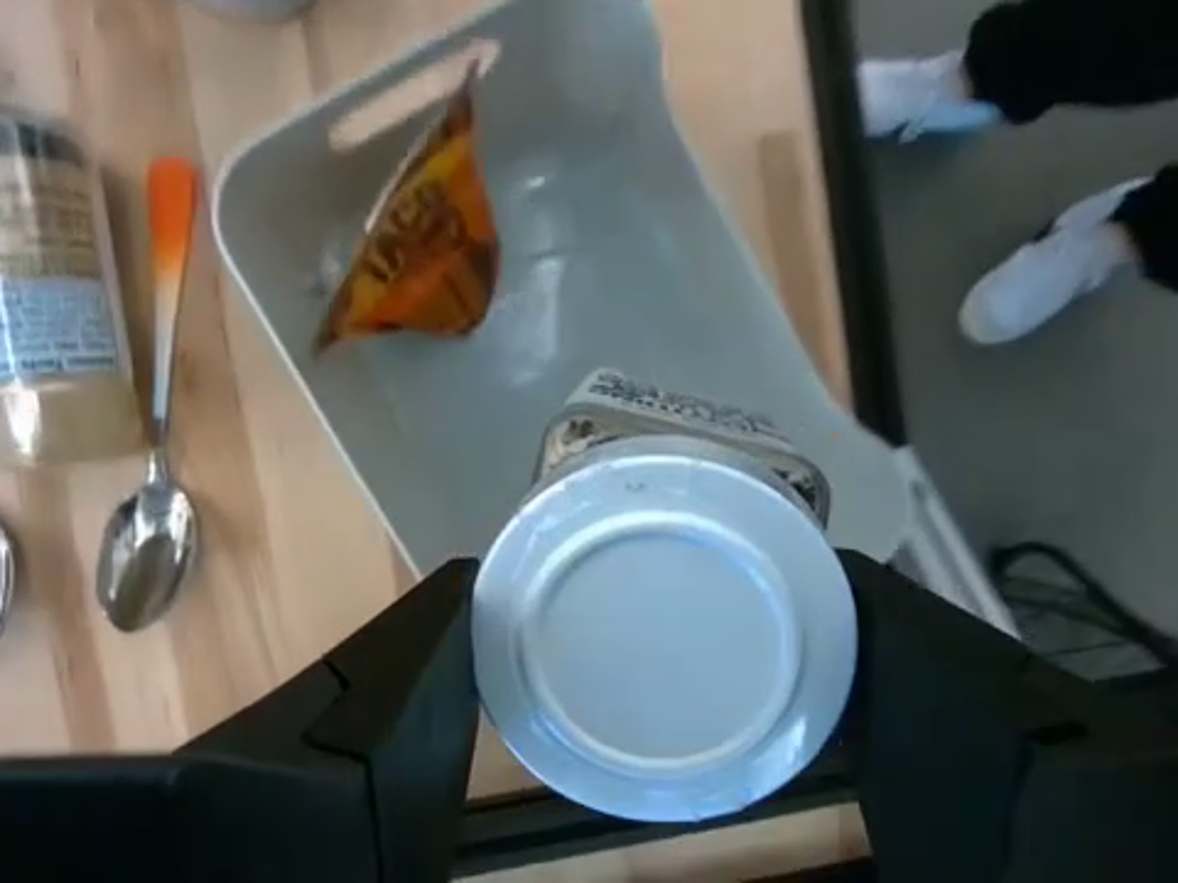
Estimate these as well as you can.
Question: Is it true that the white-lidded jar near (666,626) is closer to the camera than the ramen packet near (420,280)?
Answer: Yes

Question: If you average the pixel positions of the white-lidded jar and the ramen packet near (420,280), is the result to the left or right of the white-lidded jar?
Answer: Left

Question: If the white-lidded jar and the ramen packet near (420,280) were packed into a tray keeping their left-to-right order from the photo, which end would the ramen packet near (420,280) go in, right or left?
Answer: Left

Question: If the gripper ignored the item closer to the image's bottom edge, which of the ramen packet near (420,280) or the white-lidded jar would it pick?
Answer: The ramen packet

